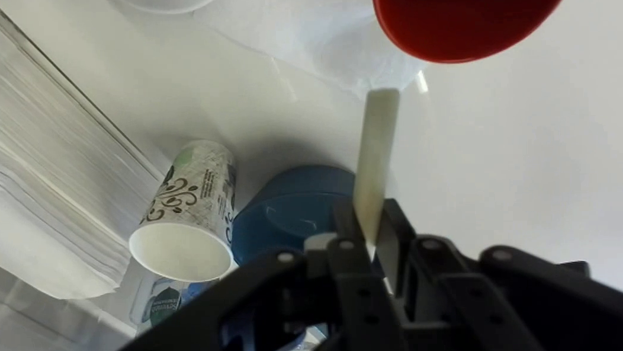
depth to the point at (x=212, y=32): 34 cm.
